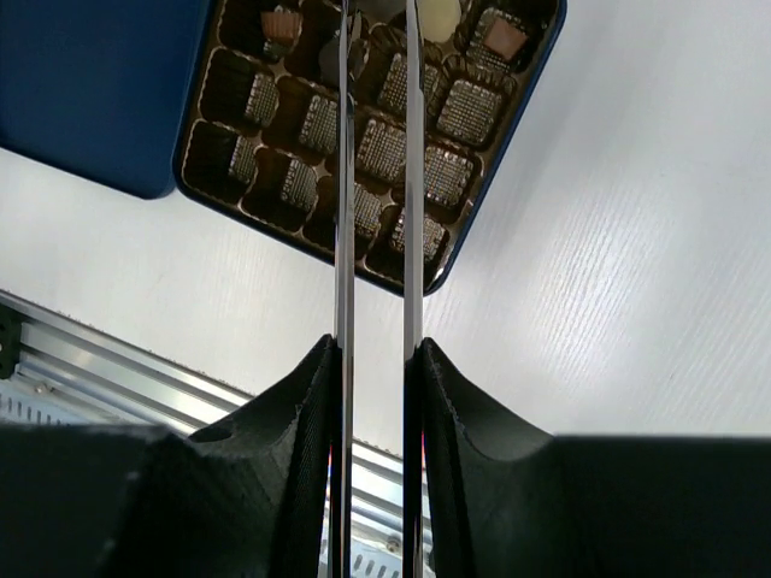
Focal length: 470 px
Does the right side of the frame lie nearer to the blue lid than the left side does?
no
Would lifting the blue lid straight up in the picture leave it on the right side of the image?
no
